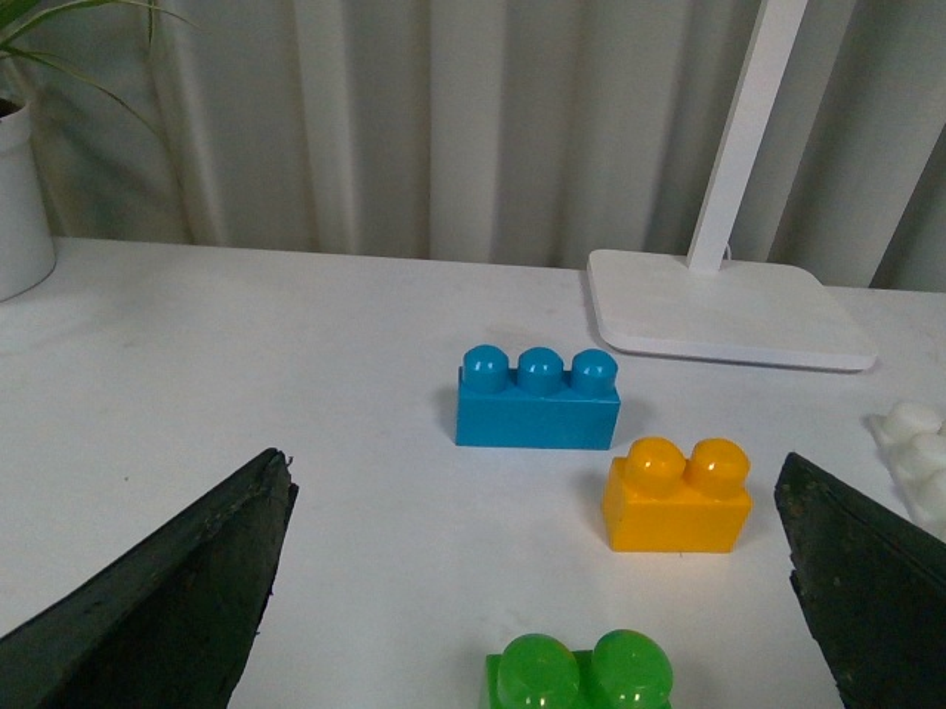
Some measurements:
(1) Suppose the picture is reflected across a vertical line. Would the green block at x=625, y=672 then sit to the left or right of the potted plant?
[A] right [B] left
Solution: [B] left
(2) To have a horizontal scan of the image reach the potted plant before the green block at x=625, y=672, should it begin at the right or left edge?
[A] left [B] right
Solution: [A] left
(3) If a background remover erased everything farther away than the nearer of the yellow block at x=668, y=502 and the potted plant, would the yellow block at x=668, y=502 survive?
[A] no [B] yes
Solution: [B] yes
